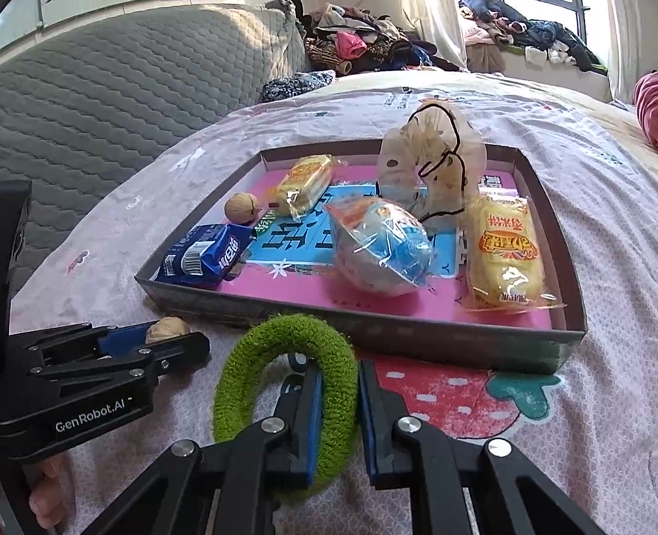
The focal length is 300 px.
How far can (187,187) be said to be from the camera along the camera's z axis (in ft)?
1.31

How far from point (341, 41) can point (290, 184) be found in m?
1.58

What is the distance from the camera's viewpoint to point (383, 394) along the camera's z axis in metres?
0.09

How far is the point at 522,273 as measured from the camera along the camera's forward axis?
0.418 ft

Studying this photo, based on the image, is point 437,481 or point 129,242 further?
point 129,242

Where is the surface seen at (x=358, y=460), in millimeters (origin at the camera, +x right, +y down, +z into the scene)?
(12, 79, 102)

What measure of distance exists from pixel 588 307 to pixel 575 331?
0.06m

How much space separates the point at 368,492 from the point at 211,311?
0.466 ft

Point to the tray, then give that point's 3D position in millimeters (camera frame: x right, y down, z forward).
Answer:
(393,336), at (30, 32, 133)

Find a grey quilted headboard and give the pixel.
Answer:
[81, 91]

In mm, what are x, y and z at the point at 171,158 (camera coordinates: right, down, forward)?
(-343, -243, 549)

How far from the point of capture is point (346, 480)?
0.10 m

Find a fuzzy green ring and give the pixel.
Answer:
[268,340]

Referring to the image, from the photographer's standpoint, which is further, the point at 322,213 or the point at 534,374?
the point at 322,213

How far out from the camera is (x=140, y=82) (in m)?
0.58

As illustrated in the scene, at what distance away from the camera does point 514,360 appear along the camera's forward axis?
0.11 meters

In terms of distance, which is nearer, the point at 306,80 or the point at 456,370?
the point at 456,370

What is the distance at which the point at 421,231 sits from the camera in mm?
149

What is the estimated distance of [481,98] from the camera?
1.736ft

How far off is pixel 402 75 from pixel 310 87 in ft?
1.34
